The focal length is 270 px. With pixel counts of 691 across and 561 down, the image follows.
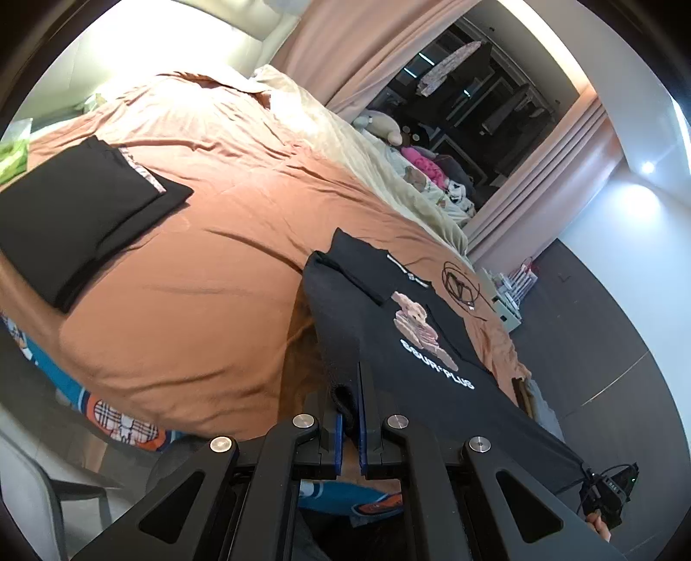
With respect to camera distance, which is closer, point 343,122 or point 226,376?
point 226,376

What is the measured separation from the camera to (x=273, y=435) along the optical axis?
7.1 centimetres

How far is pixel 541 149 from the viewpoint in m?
1.293

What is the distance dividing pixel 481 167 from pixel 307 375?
2.836 m

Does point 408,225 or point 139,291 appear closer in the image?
point 139,291

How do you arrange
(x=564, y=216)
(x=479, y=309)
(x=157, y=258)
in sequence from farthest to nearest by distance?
(x=564, y=216)
(x=479, y=309)
(x=157, y=258)

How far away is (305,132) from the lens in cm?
95.9

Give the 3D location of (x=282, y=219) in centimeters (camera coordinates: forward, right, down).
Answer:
(54.9, -13.9, -16.8)

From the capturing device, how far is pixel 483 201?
191.8cm

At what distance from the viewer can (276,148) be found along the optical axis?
2.546 ft

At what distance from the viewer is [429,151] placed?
5.850ft

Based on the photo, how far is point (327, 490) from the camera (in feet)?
1.176

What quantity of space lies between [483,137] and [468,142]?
0.237 meters

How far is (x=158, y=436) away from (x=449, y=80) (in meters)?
2.316

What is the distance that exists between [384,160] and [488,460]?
1421 millimetres

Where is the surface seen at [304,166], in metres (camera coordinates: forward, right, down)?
(0.815, -0.143, -0.442)

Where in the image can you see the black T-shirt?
[415,345]

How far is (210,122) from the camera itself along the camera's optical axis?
53.3 cm
